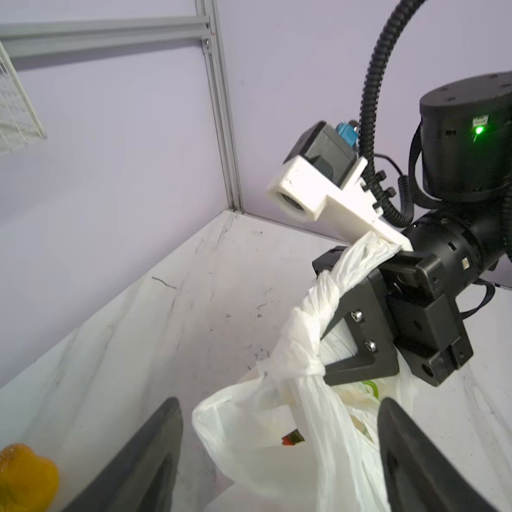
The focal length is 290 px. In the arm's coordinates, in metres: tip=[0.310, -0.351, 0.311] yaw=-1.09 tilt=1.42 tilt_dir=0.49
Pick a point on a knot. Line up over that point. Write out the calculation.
Knot: at (307, 362)
Spot straight below the gripper: below the image
Error right in the image ≈ 0.012 m
Error up in the image ≈ 0.032 m
Image right, in the arm's axes = (cos(yaw), sin(yaw)) = (cos(-1.09), sin(-1.09)) = (0.462, -0.887)
Image up, in the arm's axes = (-sin(yaw), cos(yaw)) = (0.887, 0.462)
Move = error right * image right + error up * image up = 0.012 * (0.462, -0.887) + 0.032 * (0.887, 0.462) = (0.034, 0.004) m
Goal = tip + move = (0.310, -0.351) + (0.034, 0.004) = (0.344, -0.347) m
Length of the move = sqrt(0.034^2 + 0.004^2) = 0.034 m
Lined up already (within 0.02 m)? 0.034 >= 0.02, so no
